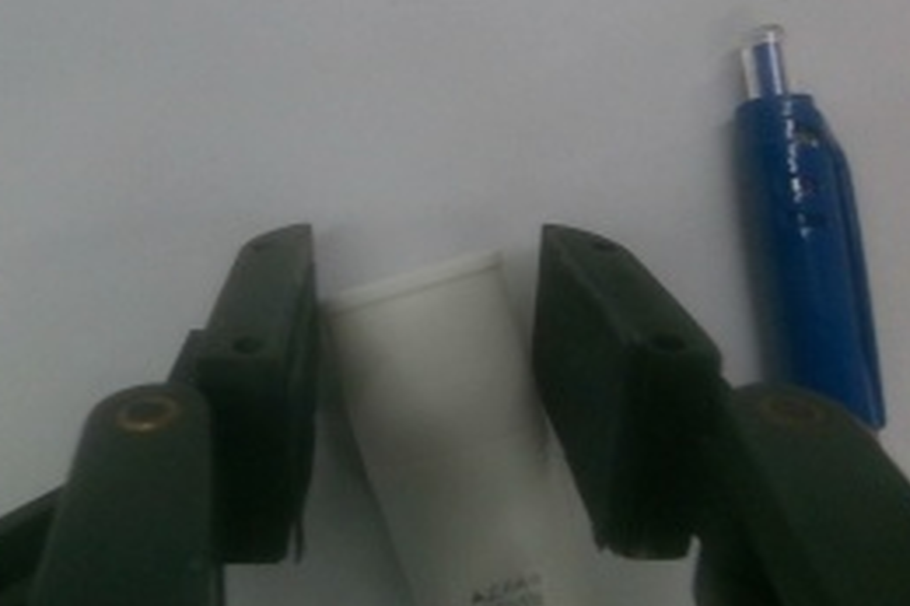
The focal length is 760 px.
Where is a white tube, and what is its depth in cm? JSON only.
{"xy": [470, 478], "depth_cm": 8.0}
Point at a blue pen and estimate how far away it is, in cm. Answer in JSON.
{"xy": [792, 166], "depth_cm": 10.6}
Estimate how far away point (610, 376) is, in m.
0.07
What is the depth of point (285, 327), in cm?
7.3
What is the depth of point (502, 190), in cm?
11.2
